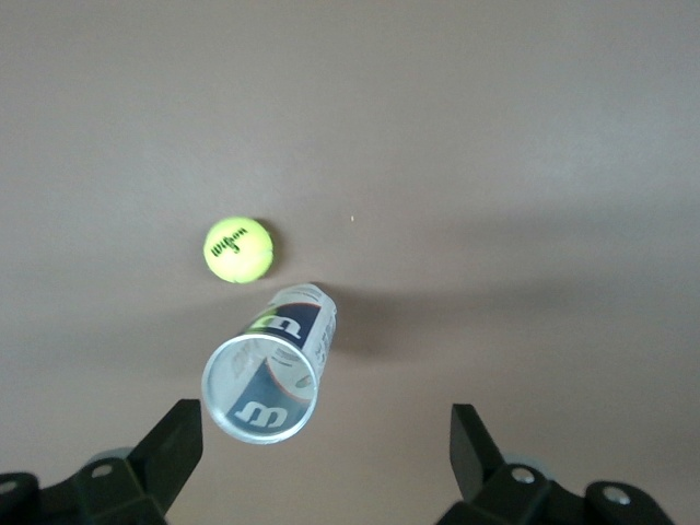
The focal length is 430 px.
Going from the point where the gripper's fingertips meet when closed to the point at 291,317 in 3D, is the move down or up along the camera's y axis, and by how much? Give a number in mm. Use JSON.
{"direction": "up", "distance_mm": 23}

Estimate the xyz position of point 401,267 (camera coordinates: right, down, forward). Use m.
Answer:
(0.054, 0.000, 0.476)

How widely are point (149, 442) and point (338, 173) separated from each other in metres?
0.378

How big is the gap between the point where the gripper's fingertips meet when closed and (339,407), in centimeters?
35.3

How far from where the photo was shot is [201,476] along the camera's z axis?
521 millimetres

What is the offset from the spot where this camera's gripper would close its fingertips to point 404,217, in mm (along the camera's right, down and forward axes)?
(66, -117, 304)

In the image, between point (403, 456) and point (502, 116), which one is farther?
point (403, 456)

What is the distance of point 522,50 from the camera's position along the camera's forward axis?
0.440 metres

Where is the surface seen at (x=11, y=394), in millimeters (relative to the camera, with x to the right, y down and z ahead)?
(-417, 155, 513)

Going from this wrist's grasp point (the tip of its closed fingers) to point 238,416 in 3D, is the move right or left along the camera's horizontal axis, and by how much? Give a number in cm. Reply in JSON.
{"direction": "left", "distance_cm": 7.2}

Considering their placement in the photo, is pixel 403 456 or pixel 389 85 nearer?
pixel 389 85

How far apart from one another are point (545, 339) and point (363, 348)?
0.682ft

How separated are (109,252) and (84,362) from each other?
0.459 ft

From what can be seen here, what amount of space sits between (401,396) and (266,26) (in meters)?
0.435

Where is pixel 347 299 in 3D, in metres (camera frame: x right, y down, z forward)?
(-0.007, 0.036, 0.483)

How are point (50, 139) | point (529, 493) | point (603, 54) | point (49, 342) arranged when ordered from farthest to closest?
point (49, 342), point (50, 139), point (603, 54), point (529, 493)

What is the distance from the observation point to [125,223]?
479 mm

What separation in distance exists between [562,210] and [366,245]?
8.57 inches

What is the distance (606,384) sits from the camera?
1.599ft

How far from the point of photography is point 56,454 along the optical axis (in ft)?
1.715

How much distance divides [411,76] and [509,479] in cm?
42.9

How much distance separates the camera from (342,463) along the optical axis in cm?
51.1

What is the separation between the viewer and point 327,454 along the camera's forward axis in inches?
20.10

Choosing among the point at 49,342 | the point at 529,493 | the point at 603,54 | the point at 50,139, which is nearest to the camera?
the point at 529,493

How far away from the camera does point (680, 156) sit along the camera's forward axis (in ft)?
1.474

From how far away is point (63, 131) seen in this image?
1.532ft
